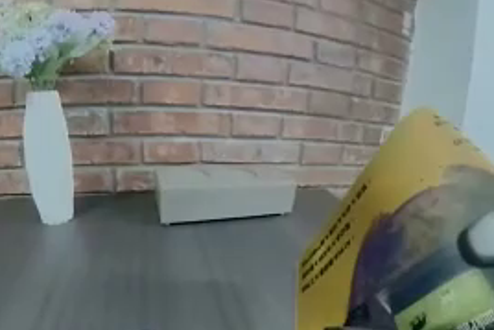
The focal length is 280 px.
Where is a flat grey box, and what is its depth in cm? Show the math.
Pixel: (225, 196)
Edge pixels: (155, 195), (295, 195)
Apparent span = 295 − 155 = 140 px
Real span ≈ 24.7 cm
Distance = focal length × real span ÷ apparent span = 280 × 24.7 ÷ 140 = 49.4 cm
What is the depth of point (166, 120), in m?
0.533
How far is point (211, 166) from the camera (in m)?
0.563
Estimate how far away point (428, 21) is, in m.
0.551
